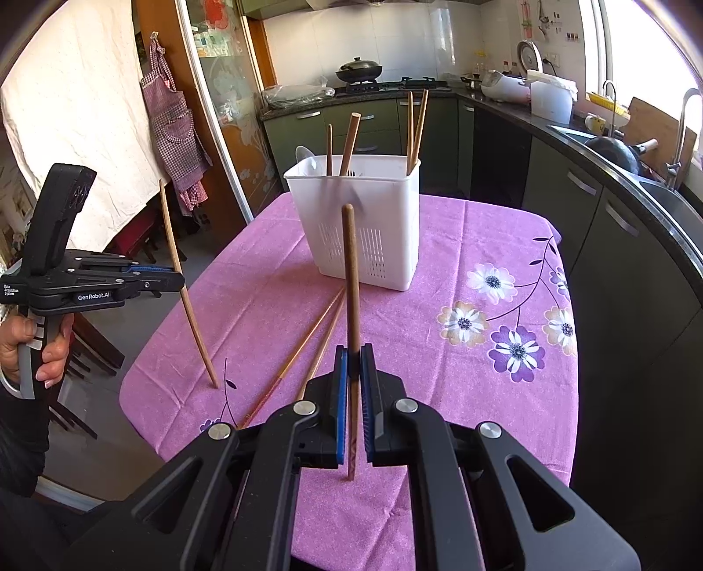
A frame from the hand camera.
[INFO] lens-to-white basket at <364, 228> distance (centimeters): 29.0
[INFO] camera-nearest of pixel <266, 508> and pixel <493, 386>: pixel <266, 508>
[INFO] more remote of pixel <477, 435> and pixel <408, 368>: pixel <408, 368>
[INFO] depth to pixel <149, 193> (centimeters): 97.9
[INFO] pixel <474, 209> z-depth (centimeters): 45.3
[INFO] 3D distance between the white basket at <364, 228> and pixel <266, 508> (centimeters): 27.5
